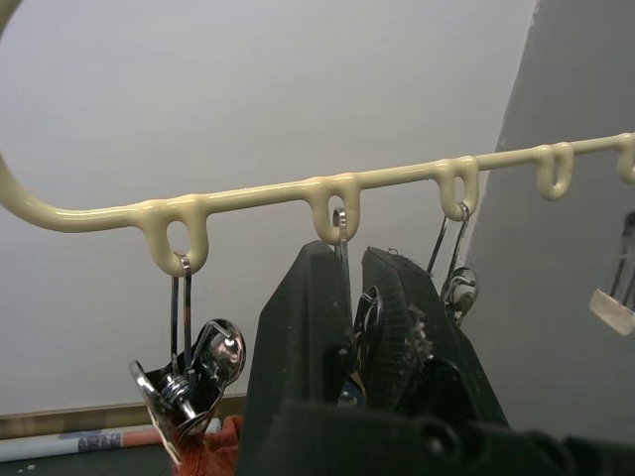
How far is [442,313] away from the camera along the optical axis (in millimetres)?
72

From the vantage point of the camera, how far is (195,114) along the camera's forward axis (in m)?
0.65

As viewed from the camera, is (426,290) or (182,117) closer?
(426,290)

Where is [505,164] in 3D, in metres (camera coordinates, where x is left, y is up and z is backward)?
(-0.067, 0.026, -0.136)

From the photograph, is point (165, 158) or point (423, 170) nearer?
point (423, 170)

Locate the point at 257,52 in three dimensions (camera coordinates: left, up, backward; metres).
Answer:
(0.095, 0.305, -0.640)

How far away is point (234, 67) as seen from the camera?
0.64 meters

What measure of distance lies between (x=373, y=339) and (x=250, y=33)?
0.66m

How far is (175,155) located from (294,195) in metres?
0.59

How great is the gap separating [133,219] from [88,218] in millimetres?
13

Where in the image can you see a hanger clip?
[366,315]

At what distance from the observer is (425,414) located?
0.07 meters

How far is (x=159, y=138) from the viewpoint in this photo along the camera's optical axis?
0.64 m

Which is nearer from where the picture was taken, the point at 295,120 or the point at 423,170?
the point at 423,170

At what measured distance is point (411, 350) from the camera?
0.219ft

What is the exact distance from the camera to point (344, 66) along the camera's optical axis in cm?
69.2

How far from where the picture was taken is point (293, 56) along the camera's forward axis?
659 millimetres
